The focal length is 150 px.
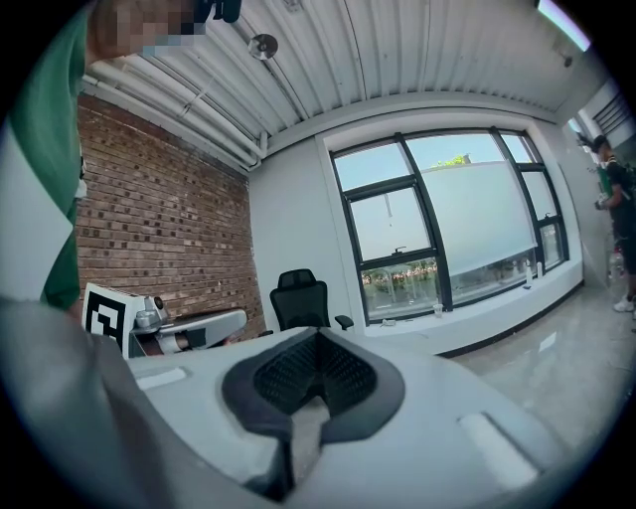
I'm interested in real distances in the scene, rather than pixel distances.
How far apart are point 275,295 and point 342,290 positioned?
0.61 m

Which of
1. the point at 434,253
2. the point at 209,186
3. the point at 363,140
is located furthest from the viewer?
the point at 363,140

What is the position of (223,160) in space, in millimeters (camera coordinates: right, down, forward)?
(-1127, -1109, 1391)

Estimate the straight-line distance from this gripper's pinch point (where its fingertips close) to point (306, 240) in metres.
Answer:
1.42

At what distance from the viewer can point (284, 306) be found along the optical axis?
4.095ft

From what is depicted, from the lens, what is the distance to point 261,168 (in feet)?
5.75

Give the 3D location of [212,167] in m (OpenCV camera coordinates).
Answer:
(-1.147, -0.941, 1.255)

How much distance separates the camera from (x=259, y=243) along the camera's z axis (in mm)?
1693

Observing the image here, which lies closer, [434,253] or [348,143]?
[434,253]

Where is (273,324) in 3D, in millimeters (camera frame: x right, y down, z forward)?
(-532, 794, 1598)

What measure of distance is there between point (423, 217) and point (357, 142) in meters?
1.22

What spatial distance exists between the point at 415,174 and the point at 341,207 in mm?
951

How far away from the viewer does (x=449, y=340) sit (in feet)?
3.31

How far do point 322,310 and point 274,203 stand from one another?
50.35 inches

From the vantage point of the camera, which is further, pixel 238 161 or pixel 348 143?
pixel 348 143

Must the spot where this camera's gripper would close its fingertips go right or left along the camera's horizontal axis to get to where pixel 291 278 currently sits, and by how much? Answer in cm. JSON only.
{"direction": "left", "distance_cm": 24.7}

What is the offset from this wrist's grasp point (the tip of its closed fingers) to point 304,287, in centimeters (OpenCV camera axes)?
(-13.0, 23.4, 121.2)

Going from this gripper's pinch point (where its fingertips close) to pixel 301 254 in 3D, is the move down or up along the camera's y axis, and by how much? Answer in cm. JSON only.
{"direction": "up", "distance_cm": 7.1}

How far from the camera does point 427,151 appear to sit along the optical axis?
137.4 cm

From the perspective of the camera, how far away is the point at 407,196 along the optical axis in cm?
145.0

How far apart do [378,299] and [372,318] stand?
0.22m

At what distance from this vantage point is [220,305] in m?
1.16

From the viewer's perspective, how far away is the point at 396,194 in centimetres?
149.4

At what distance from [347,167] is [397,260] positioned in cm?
127.3

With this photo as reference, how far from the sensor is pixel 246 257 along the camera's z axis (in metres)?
1.60

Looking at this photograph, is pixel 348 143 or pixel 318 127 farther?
pixel 348 143

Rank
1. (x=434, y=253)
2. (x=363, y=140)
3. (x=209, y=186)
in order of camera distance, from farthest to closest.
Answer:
(x=363, y=140) → (x=434, y=253) → (x=209, y=186)
